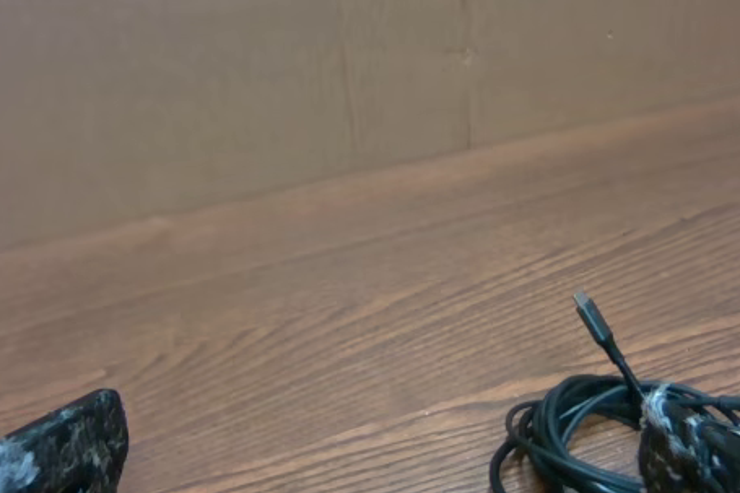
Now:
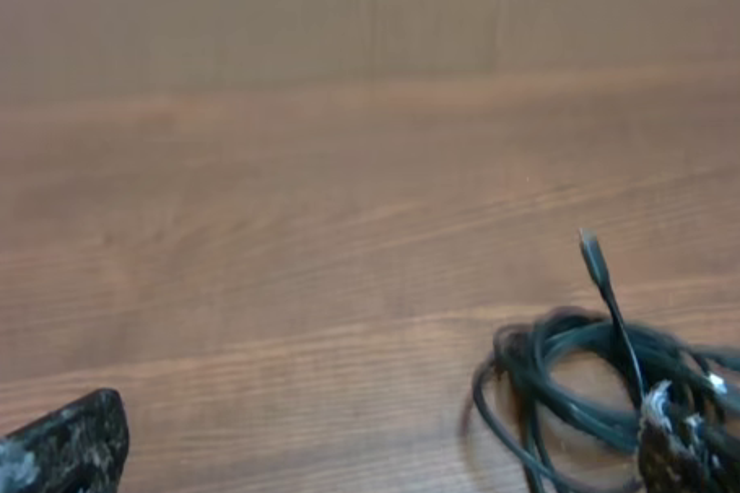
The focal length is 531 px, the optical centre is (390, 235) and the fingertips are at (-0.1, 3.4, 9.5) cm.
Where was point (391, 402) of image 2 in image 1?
out of view
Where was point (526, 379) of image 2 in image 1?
[545, 459]
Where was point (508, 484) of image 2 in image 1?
out of view
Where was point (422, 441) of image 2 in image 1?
out of view
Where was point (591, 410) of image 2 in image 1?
[620, 488]
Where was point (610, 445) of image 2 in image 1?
out of view
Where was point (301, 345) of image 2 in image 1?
[310, 456]
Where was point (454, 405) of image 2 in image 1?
out of view
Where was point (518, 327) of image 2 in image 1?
[531, 405]
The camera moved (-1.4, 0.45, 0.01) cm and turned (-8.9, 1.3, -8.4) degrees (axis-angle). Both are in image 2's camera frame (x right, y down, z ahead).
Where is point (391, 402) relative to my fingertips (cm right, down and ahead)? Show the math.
Match in image 1: out of view, so can't triangulate
Depth ≈ 28.0 cm
Right of the camera = (x - centre x) × depth / focal length = (391 - 390) × 28.0 / 531 = 0.1 cm
Down from the camera = (y - centre y) × depth / focal length = (402 - 235) × 28.0 / 531 = 8.8 cm
From the fingertips = (right, down, depth) - fingertips = (0.1, 8.8, 28.0) - (-0.1, 3.4, 9.5) = (0.2, 5.4, 18.5) cm
Between the fingers? no
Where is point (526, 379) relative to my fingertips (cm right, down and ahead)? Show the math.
Match in image 1: (545, 459)
Lens distortion: small
Corrected for the turn = (545, 459) rotated by (8.9, -1.3, 8.4) degrees = (498, 384)
Disparity in x = 498 - 526 = -28 px
Pixels from centre = 498 - 390 = 108 px
Depth = (focal length × move right - pixels from centre × move ahead) / disparity = (531 × (-1.4) - 108 × 0.01) / (-28) = (-743.4 - 1.08) / (-28) = -744.48 / (-28) = 26.6 cm
Right of the camera = (x - centre x) × depth / focal length = (526 - 390) × 26.6 / 531 = 6.8 cm
Down from the camera = (y - centre y) × depth / focal length = (379 - 235) × 26.6 / 531 = 7.2 cm
From the fingertips = (right, down, depth) - fingertips = (6.8, 7.2, 26.6) - (-0.1, 3.4, 9.5) = (6.9, 3.8, 17.1) cm
Between the fingers? no
